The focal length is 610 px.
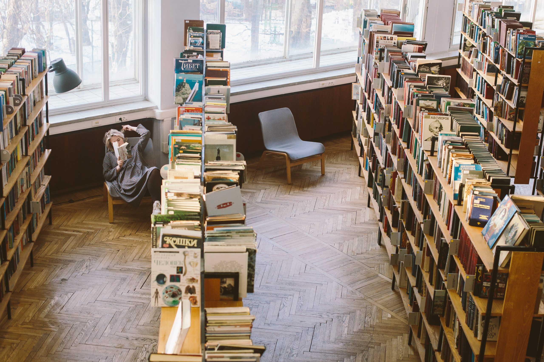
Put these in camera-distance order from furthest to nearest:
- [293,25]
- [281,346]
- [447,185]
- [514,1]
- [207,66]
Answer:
[514,1], [293,25], [207,66], [281,346], [447,185]

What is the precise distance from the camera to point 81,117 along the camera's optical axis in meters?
7.43

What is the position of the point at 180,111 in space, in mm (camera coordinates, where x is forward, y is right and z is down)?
(5242, -792, -602)

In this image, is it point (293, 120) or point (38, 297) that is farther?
point (293, 120)

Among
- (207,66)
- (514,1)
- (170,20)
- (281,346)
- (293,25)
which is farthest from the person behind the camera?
(514,1)

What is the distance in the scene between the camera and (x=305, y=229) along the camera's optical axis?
707 centimetres

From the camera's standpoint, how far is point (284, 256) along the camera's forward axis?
21.1 ft

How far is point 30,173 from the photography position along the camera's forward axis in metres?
6.05

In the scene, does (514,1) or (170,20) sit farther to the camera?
(514,1)

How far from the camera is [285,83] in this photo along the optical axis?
9.23 meters

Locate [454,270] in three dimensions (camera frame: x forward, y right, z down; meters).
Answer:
(4.13, 1.24, 0.61)

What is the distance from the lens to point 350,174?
8734mm

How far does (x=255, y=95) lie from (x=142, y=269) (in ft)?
12.1

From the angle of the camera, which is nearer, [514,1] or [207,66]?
[207,66]

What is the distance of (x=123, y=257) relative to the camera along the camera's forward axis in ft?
20.7

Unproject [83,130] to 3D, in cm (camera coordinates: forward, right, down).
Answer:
(754, -234, -63)

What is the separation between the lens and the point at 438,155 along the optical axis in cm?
450

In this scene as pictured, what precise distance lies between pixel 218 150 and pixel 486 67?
5.81 m

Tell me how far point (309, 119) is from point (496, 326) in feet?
21.4

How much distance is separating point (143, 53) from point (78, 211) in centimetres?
221

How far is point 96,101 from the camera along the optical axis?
7.75 meters

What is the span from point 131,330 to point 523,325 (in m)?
3.16

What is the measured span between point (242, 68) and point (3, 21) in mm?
3607
